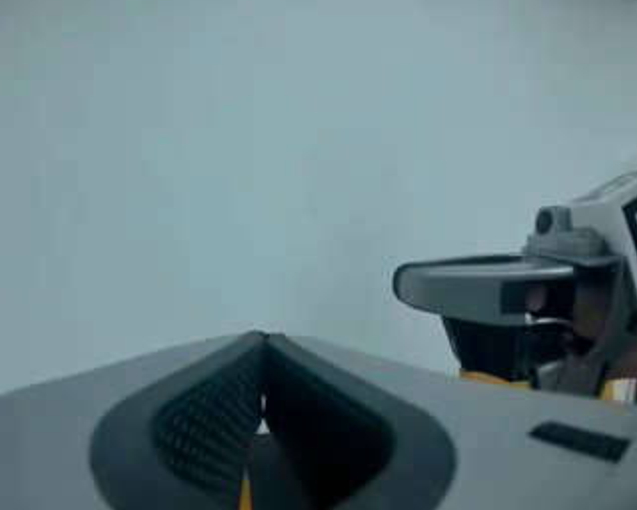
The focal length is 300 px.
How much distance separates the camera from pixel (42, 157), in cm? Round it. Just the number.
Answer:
59
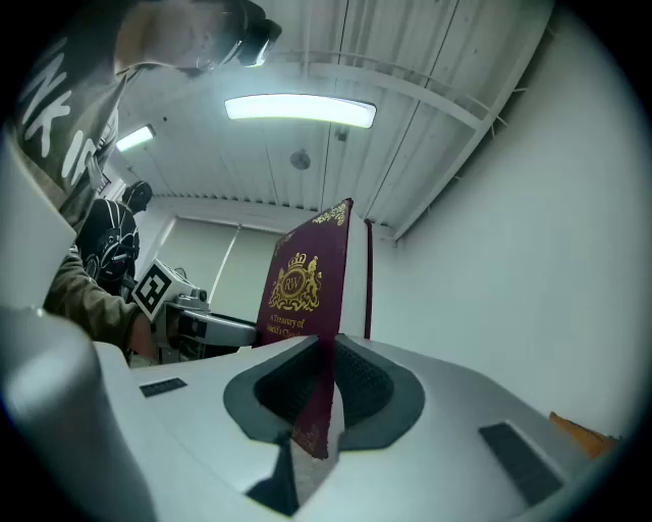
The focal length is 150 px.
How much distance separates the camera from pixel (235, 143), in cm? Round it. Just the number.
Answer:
137
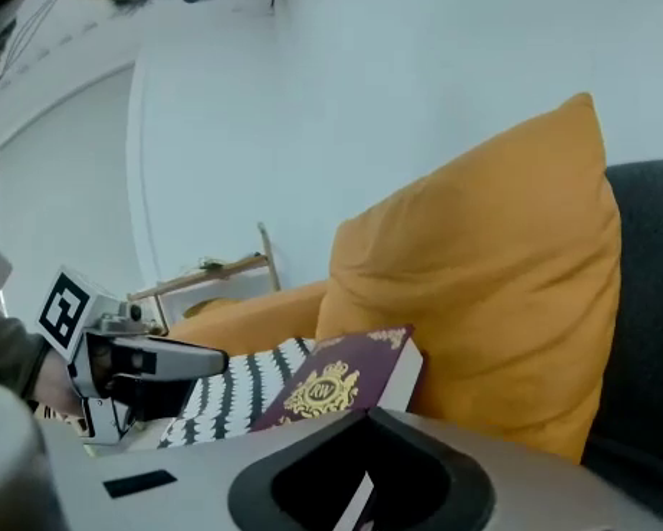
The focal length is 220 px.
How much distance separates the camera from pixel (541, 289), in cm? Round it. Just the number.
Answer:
15
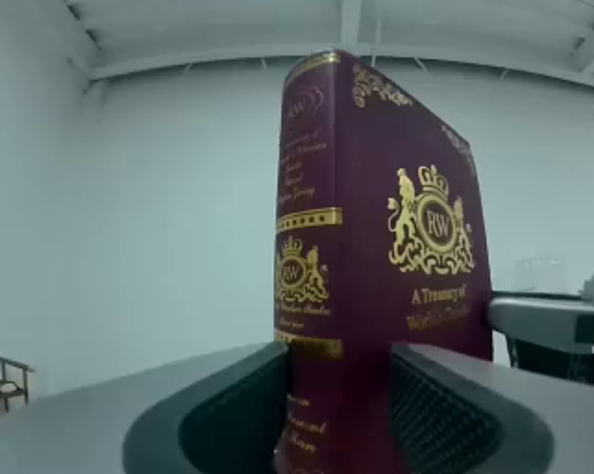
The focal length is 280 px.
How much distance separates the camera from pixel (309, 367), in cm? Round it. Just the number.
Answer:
11
